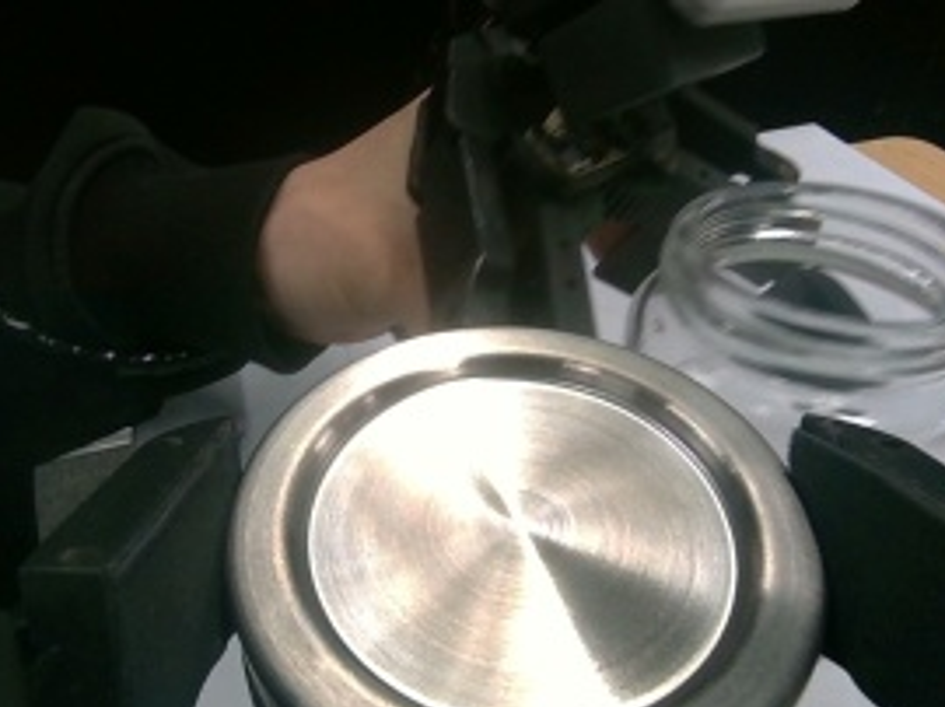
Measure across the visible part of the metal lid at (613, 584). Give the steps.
Actual span ≈ 6.1 cm
Opposite edges: (232, 584), (820, 584)
Span in pixels = 820 - 232 = 588 px
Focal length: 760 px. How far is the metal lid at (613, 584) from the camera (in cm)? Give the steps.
Distance = focal length * actual span / span in pixels = 760 * 6.1 / 588 = 7.9 cm
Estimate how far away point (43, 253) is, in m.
0.250
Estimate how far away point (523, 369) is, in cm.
9.6
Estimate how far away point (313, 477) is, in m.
0.086
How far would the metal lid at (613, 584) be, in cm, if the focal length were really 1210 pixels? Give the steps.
Distance = focal length * actual span / span in pixels = 1210 * 6.1 / 588 = 12.6 cm
